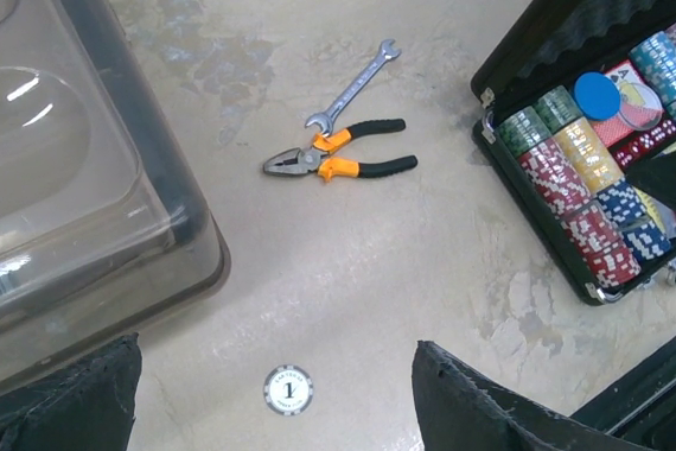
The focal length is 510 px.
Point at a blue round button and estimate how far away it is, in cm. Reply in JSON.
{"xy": [594, 94], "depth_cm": 48.8}
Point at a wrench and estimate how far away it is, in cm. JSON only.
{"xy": [323, 119], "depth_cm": 47.2}
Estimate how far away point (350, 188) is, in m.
0.465
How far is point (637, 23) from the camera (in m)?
0.512
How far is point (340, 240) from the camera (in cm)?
45.3
